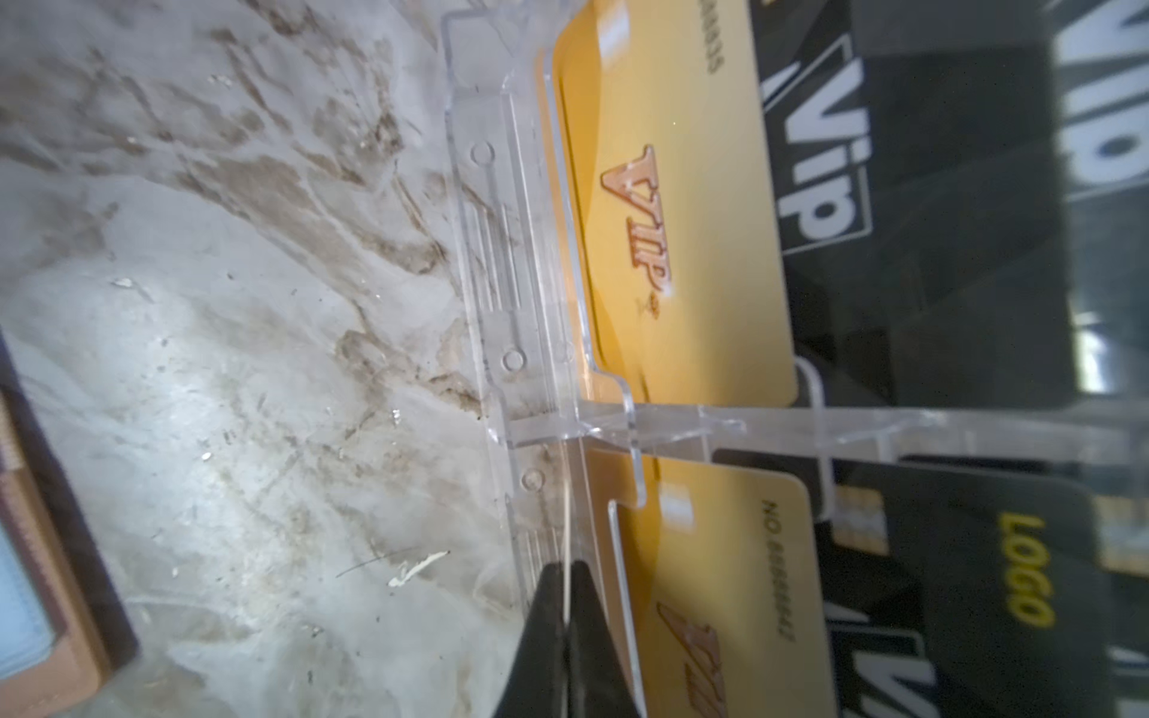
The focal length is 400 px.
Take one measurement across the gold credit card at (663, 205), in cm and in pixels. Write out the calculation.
Real span: about 4.7 cm
Endpoints: (574, 218), (772, 191)
Apparent span = sqrt((772 - 574)^2 + (218 - 191)^2) = 200 px
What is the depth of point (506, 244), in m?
0.130
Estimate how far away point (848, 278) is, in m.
0.068
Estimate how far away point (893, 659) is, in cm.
7.0
